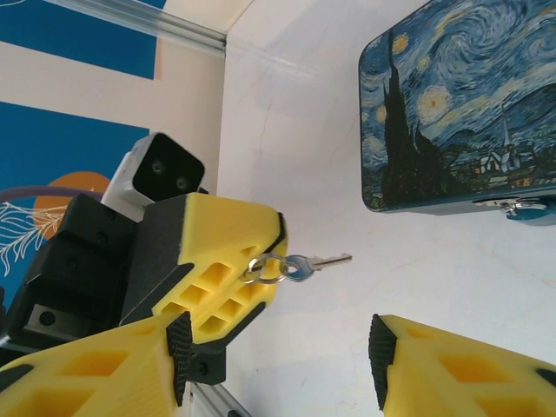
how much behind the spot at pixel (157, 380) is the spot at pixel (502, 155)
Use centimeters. 9.7 cm
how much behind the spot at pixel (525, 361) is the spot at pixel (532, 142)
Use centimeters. 9.1 cm
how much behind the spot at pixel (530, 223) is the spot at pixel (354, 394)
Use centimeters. 12.0 cm
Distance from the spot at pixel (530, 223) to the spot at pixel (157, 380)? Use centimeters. 24.1 cm
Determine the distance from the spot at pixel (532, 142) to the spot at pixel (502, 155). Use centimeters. 1.4 cm
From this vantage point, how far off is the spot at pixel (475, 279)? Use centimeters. 24.6 cm
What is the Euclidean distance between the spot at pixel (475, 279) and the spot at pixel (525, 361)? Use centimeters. 20.5 cm
